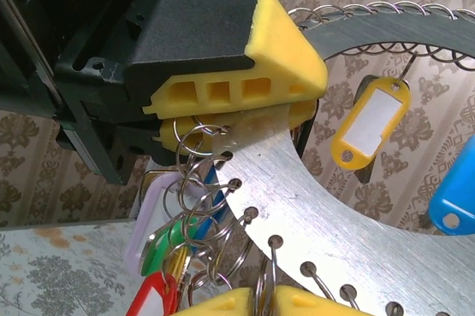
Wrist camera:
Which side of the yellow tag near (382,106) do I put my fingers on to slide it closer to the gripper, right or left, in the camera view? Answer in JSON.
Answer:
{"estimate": "right"}
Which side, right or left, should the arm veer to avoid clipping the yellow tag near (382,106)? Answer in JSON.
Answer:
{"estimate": "left"}
